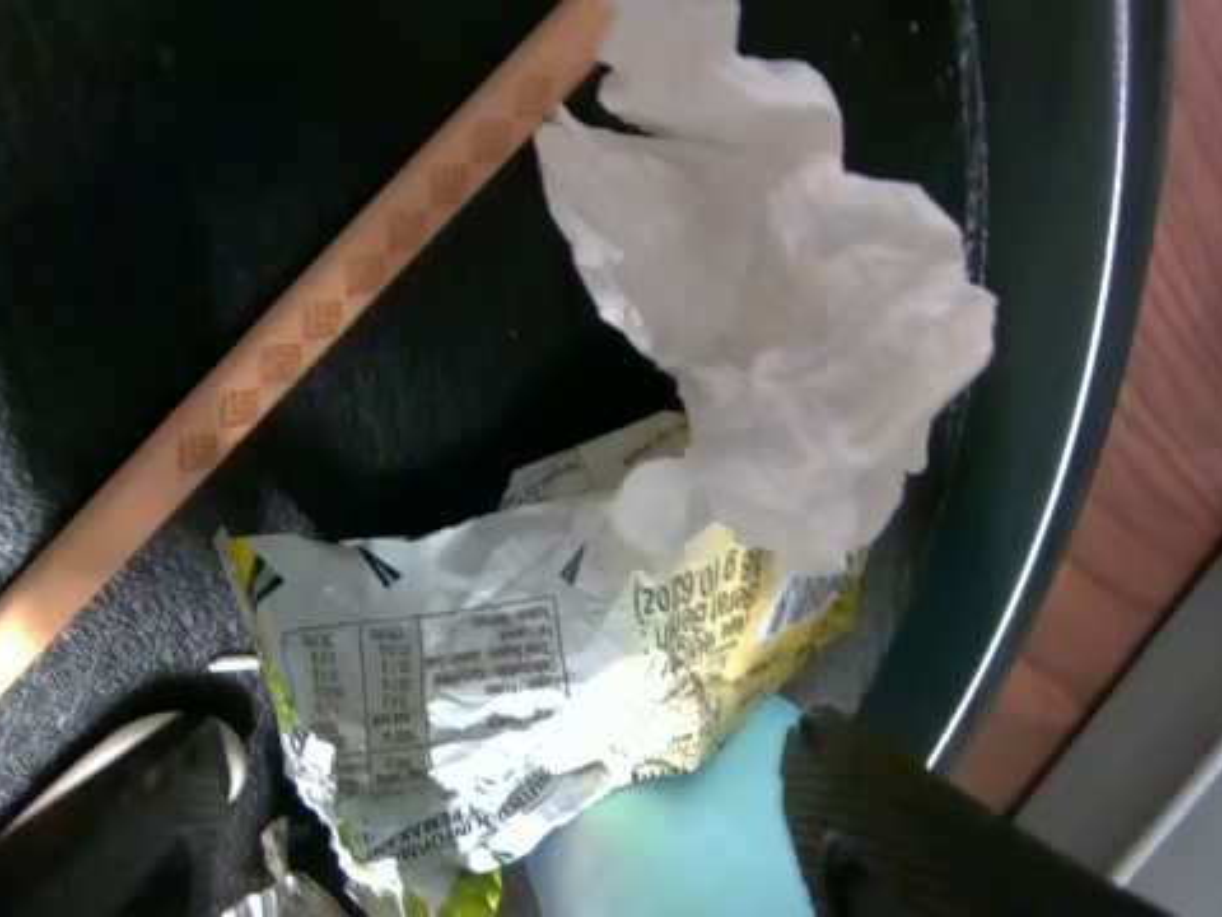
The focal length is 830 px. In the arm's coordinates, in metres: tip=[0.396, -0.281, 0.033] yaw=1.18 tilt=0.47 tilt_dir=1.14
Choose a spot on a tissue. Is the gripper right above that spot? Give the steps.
Tissue: at (770, 266)
Spot straight below the gripper: (472, 711)
Gap right in the picture ≈ 0.031 m
Gap up in the picture ≈ 0.053 m
Picture right, in the arm's axes = (cos(yaw), sin(yaw)) = (cos(1.18), sin(1.18)) = (0.381, 0.925)
Picture up, in the arm's axes = (-sin(yaw), cos(yaw)) = (-0.925, 0.381)
Move = gap right × picture right + gap up × picture up = 0.031 × (0.381, 0.925) + 0.053 × (-0.925, 0.381) = (-0.037, 0.049) m
Goal = tip + move = (0.396, -0.281) + (-0.037, 0.049) = (0.359, -0.232) m
Length of the move = √((-0.037)² + 0.049²) = 0.061 m
Lined up (within 0.02 m)? 0.061 ≥ 0.02, so no
